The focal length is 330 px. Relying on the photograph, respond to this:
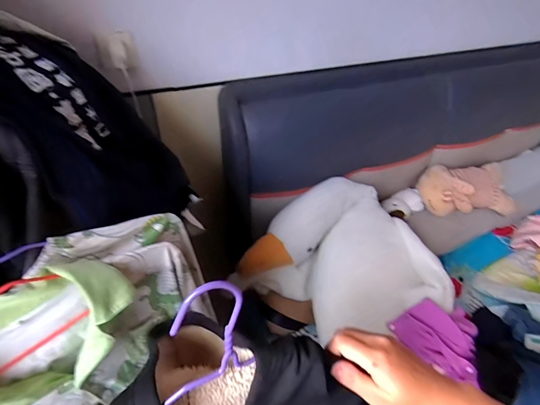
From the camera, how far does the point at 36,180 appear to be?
16.33 inches

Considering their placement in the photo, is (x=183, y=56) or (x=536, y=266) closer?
(x=183, y=56)

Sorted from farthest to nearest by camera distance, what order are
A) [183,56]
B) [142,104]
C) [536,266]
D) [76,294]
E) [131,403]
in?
1. [536,266]
2. [183,56]
3. [142,104]
4. [76,294]
5. [131,403]

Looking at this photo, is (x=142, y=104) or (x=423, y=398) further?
(x=142, y=104)

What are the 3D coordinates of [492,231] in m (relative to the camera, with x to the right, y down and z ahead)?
(1.041, 0.136, 1.524)

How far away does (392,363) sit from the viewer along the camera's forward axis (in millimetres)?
323

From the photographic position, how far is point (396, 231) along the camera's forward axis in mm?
1098

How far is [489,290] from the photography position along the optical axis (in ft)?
4.073

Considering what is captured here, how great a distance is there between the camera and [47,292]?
0.414 m

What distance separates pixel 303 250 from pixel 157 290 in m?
0.605

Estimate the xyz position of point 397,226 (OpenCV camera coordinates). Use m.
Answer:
(0.441, 0.083, 1.129)

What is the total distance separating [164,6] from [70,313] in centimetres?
85.2

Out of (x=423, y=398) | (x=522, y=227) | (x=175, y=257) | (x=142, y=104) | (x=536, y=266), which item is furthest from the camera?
(x=522, y=227)

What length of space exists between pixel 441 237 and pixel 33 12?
1.597 meters

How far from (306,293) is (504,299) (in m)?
0.750

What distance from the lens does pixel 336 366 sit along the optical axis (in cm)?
33.7

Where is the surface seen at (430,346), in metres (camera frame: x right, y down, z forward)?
(0.404, 0.361, 0.819)

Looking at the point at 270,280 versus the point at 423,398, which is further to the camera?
the point at 270,280

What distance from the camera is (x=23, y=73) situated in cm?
47.8

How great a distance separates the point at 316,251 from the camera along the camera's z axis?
109.3cm

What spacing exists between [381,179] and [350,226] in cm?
53.0

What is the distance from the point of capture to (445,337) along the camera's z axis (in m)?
0.823

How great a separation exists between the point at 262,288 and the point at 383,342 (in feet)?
2.552
